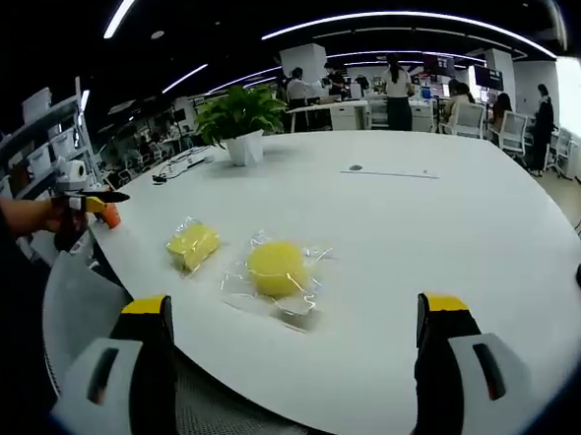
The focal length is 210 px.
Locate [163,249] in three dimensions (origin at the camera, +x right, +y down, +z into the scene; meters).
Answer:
(-0.296, 0.078, 0.419)

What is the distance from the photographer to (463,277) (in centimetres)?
20.9

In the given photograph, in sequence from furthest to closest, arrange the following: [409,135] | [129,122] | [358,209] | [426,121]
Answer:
[129,122], [426,121], [409,135], [358,209]

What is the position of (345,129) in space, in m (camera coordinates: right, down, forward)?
(0.868, -1.398, 3.012)

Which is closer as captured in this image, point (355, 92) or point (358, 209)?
point (358, 209)

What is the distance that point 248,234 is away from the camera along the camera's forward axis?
0.411 metres

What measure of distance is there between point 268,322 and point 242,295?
63mm

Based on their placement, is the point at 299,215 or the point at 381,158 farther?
the point at 381,158

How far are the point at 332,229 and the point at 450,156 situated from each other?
1.917 feet

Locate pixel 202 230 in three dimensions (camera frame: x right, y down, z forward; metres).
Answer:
(-0.172, 0.027, 0.379)

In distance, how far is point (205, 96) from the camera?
499.8cm

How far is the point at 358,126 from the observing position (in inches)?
116.50

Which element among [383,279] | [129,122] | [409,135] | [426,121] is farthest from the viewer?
[129,122]

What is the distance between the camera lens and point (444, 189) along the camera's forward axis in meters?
0.403

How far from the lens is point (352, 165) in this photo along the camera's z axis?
24.66 inches

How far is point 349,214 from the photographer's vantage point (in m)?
0.405

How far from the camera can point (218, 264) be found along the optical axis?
34.9 cm

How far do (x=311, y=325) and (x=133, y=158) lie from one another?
645.8 cm

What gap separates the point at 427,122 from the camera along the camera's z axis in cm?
235.0

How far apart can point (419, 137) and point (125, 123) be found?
6.769 m

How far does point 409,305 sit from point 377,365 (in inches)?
3.42

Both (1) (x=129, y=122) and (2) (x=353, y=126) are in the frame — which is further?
(1) (x=129, y=122)

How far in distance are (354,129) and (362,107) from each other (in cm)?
45.7
